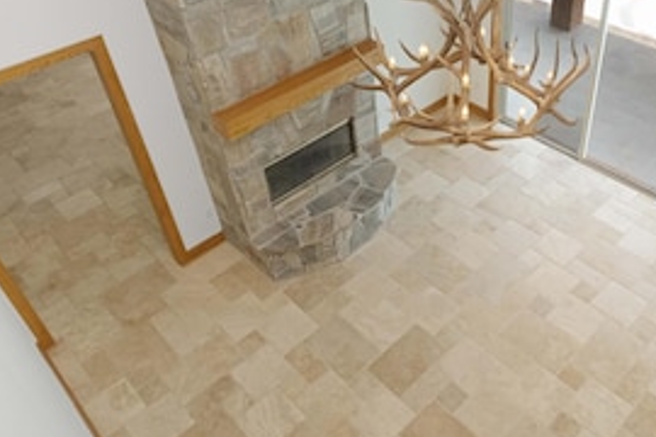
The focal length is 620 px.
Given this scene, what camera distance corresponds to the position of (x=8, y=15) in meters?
3.93

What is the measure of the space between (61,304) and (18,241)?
3.18 ft

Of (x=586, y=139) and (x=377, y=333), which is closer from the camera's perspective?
(x=377, y=333)

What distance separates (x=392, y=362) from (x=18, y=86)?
19.0 ft

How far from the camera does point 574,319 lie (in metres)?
4.46

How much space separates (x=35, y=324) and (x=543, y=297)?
3661 mm

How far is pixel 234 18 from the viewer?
4120mm

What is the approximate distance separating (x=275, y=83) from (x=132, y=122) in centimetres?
105

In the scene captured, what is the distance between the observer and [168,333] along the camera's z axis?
195 inches

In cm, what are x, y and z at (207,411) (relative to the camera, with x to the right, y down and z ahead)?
(-72, 123, 443)

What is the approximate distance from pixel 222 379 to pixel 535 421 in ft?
7.01

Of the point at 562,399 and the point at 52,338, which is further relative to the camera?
the point at 52,338

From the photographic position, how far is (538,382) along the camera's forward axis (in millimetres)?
4167

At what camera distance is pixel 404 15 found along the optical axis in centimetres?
574

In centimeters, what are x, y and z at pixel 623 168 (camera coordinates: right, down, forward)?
(291, -49, 558)

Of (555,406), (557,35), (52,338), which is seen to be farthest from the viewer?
(557,35)

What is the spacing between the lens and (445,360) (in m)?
4.41

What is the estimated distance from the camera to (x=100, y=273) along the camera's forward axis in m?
5.47

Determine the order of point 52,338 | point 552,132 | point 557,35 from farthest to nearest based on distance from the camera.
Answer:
point 557,35, point 552,132, point 52,338

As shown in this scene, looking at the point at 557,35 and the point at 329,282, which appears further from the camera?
the point at 557,35

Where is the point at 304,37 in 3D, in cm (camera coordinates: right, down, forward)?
(-13, -136, 453)

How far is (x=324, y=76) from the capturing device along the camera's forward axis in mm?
4609

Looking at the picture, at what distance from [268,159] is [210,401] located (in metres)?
1.72
